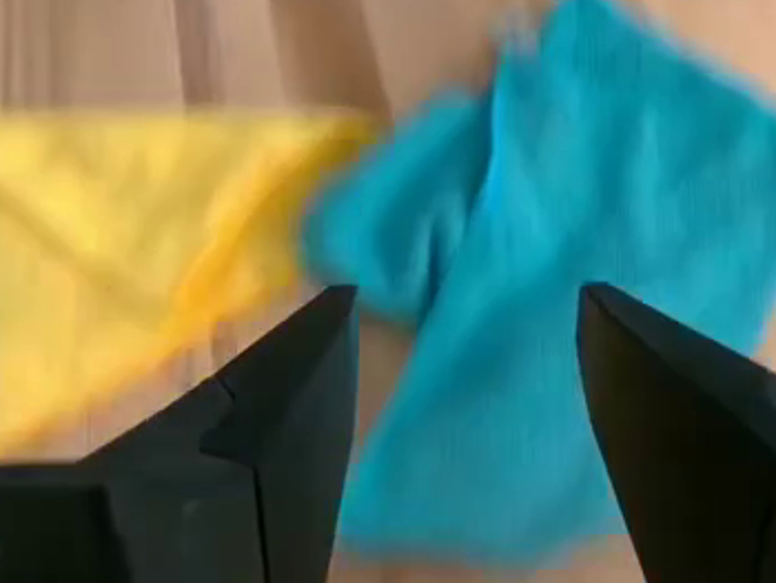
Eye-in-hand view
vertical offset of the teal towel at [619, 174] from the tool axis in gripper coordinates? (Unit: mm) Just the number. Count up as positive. -42
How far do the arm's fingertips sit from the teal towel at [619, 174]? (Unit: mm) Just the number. 203
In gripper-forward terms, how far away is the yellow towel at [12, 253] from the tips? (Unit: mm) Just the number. 159
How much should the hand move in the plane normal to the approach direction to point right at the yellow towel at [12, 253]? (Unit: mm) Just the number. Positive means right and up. [-166, -67]
